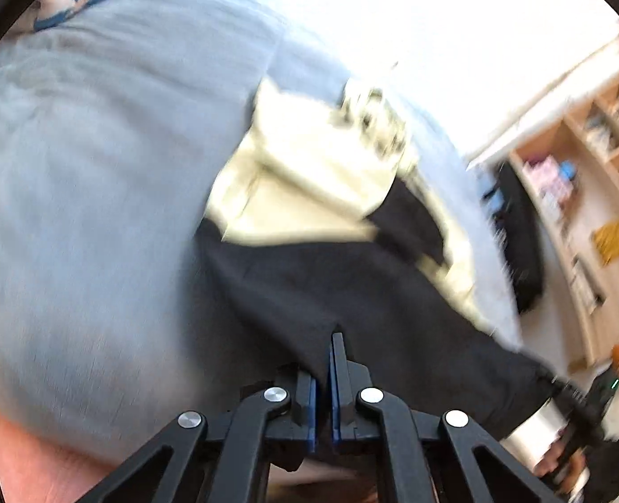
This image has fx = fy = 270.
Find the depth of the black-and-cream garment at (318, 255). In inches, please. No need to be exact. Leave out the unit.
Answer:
11
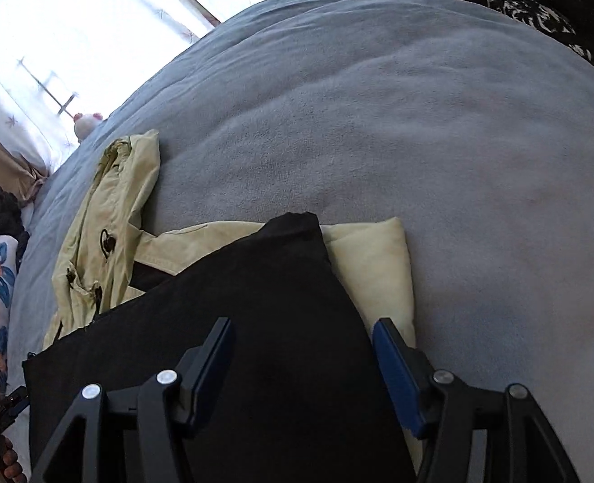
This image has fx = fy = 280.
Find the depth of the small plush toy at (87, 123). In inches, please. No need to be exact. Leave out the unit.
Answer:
34
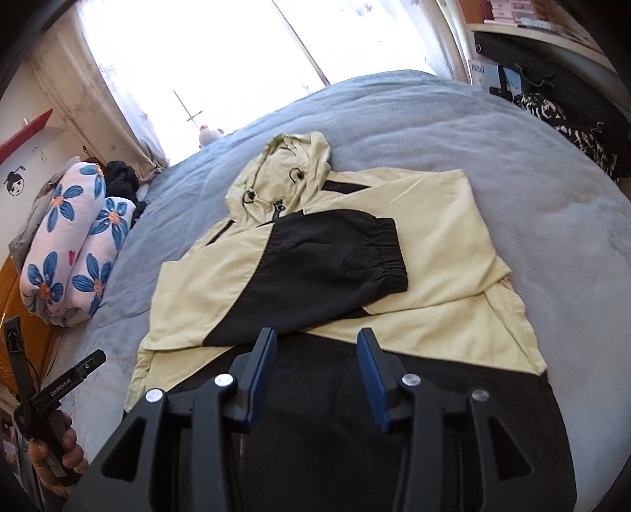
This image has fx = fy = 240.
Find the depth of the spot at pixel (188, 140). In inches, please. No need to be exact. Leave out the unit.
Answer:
46
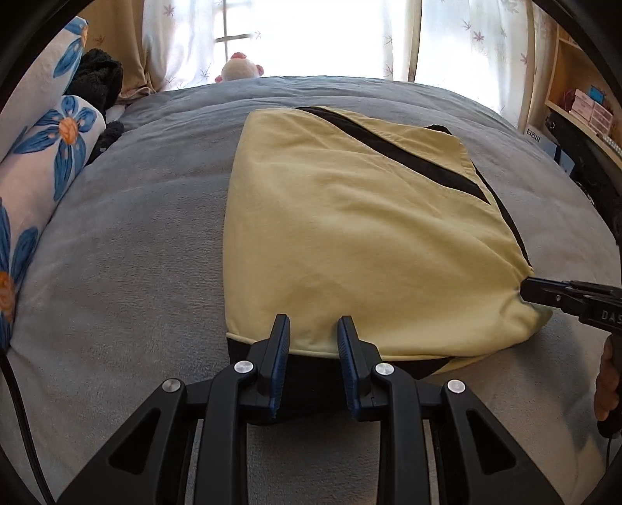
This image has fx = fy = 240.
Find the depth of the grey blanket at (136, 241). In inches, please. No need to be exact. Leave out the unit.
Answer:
9
